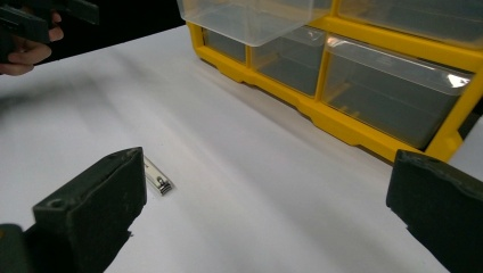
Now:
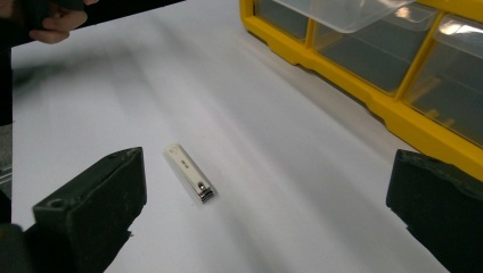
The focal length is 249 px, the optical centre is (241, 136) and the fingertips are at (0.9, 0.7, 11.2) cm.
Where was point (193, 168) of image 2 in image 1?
[153, 167]
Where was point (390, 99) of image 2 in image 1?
[312, 100]
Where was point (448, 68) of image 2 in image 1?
[353, 76]
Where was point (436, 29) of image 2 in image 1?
[327, 43]
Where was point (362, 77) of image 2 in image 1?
[291, 87]
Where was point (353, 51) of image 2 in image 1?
[282, 67]
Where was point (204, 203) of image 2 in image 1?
[163, 195]
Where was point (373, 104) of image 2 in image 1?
[300, 106]
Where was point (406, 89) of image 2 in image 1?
[321, 91]
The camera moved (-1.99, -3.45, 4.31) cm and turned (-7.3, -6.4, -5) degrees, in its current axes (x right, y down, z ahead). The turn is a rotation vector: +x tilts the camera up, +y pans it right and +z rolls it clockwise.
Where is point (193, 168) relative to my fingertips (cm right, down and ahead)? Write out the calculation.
Same point in image 1: (153, 167)
Lens distortion: small
With the camera's turn undone = (153, 167) rotated by (7.3, 6.4, 5) degrees = (183, 128)
Disparity in y = 128 - 168 = -40 px
Pixels from centre = 128 - 136 = -8 px
Depth = (focal length * move down - pixels from centre * move ahead) / disparity = (249 * (-3.45) - (-8) * 4.31) / (-40) = (-859.05 - (-34.48)) / (-40) = -824.57 / (-40) = 20.6 cm
Right of the camera = (x - centre x) * depth / focal length = (193 - 241) * 20.6 / 249 = -4.0 cm
Down from the camera = (y - centre y) * depth / focal length = (168 - 136) * 20.6 / 249 = 2.6 cm
Offset = (right, down, depth) - fingertips = (-4.0, 2.6, 20.6) - (0.9, 0.7, 11.2) = (-4.9, 1.9, 9.4) cm
If I closed now, would that point be between the fingertips? no
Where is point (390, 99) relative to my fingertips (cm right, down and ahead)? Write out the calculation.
Same point in image 1: (312, 100)
Lens distortion: small
With the camera's turn undone = (312, 100) rotated by (7.3, 6.4, 5) degrees = (350, 73)
Disparity in x = 350 - 390 = -40 px
Pixels from centre = 350 - 241 = 109 px
Depth = (focal length * move right - pixels from centre * move ahead) / disparity = (249 * (-1.99) - 109 * 4.31) / (-40) = (-495.51 - 469.79) / (-40) = -965.3 / (-40) = 24.1 cm
Right of the camera: about 14.6 cm
Down from the camera: about -3.6 cm
Offset = (right, down, depth) - fingertips = (14.6, -3.6, 24.1) - (0.9, 0.7, 11.2) = (13.7, -4.3, 12.9) cm
If I closed now, would that point be between the fingertips? no
